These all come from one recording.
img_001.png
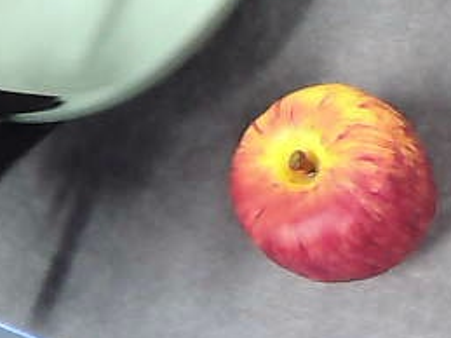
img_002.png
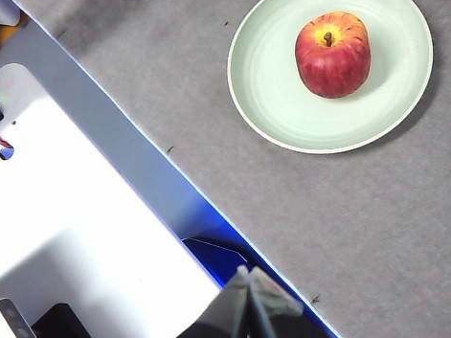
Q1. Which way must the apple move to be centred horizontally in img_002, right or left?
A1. left

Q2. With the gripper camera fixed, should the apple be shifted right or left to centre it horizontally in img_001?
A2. left

